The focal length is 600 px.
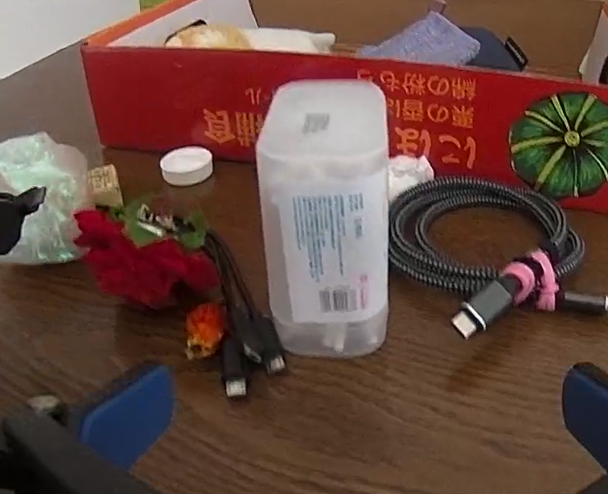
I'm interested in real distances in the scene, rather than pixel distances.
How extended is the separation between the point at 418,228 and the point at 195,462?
14.7 cm

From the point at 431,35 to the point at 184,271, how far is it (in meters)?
0.225

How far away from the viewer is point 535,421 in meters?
0.186

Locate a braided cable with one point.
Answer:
[482,232]

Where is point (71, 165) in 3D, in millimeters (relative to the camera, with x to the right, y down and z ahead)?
(-108, -36, 260)

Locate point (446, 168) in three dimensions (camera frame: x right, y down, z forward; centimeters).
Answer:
(7.3, -4.1, 30.2)

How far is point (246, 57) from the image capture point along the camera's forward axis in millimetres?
301

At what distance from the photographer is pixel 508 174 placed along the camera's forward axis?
0.290 meters

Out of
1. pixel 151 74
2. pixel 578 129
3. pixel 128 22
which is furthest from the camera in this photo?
pixel 128 22

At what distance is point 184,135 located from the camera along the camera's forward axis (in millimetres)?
350

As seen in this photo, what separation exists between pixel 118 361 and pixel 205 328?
4.0cm

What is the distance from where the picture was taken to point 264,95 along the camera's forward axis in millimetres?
312

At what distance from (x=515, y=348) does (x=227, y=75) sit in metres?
0.204

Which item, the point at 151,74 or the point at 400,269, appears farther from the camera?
the point at 151,74

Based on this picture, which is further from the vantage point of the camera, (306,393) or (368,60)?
(368,60)

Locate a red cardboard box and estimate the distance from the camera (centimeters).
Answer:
[176,104], 33.6 centimeters

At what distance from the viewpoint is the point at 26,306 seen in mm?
251

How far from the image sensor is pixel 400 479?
17.4 centimetres

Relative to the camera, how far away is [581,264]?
25.3 cm

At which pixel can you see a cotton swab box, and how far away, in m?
[325, 208], 0.181 m
